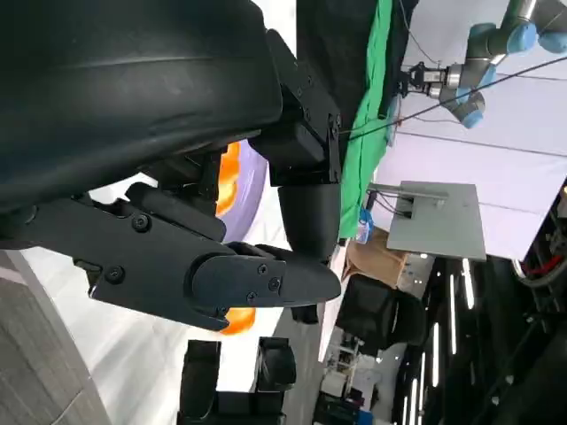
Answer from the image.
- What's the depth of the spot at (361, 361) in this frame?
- 19.6 ft.
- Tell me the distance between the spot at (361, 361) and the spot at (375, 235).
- 17.0 ft.
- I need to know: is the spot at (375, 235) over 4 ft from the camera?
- Yes.
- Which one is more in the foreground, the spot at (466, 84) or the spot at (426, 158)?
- The spot at (466, 84).
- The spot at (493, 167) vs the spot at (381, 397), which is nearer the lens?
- The spot at (493, 167).
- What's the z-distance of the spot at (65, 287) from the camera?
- 0.8 ft.
